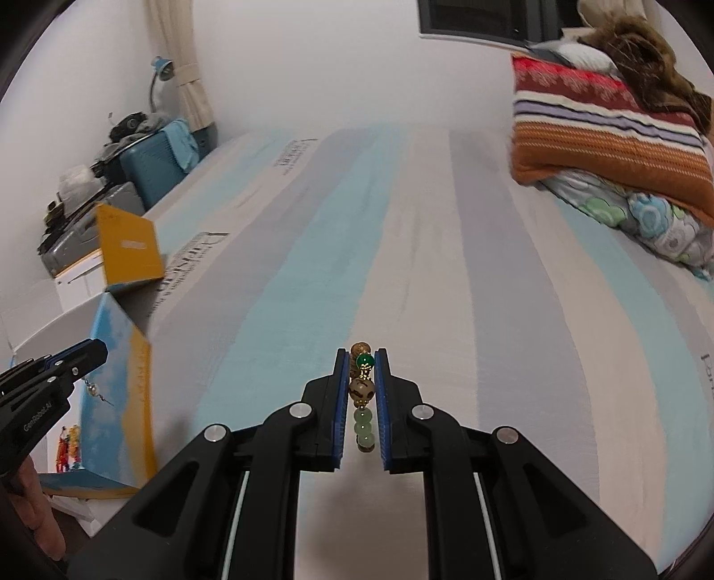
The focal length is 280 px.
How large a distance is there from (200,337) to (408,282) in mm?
302

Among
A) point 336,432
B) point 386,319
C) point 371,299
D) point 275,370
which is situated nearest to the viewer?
point 336,432

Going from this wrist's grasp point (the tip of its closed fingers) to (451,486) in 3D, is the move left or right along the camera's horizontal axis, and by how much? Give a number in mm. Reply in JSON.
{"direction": "right", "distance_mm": 17}

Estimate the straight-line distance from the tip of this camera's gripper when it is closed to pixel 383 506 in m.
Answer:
0.16

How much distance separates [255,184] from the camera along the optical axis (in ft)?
2.36

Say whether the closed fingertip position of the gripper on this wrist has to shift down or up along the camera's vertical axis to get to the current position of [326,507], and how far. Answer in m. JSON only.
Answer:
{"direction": "down", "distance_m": 0.152}

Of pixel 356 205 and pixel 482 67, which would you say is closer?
pixel 356 205

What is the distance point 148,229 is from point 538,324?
66.4 cm

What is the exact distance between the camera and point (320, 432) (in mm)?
68

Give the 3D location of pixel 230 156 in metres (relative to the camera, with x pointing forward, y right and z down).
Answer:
(0.886, -0.525, -0.524)

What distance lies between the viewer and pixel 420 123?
90.9cm

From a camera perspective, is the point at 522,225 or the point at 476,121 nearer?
the point at 522,225

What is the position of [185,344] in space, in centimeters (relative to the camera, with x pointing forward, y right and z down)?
(31.7, -24.8, 7.4)

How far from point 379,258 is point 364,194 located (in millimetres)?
242

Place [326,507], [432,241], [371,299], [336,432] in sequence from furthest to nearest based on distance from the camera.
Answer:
[432,241] > [371,299] > [326,507] > [336,432]

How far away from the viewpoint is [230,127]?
3.304 feet

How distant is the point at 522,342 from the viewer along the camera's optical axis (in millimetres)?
291

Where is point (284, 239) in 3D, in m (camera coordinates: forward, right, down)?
(0.488, -0.149, -0.095)

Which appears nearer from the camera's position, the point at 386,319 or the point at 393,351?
the point at 393,351

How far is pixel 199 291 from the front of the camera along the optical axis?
0.40m

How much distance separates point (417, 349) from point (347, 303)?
0.11m

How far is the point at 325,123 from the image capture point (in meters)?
0.97

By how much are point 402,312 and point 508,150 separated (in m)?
0.78

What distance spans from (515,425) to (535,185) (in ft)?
2.21

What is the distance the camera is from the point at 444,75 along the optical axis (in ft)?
2.49

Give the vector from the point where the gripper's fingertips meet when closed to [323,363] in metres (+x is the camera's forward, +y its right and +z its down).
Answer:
(0.164, -0.047, 0.043)

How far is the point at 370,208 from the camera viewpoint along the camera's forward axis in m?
0.55
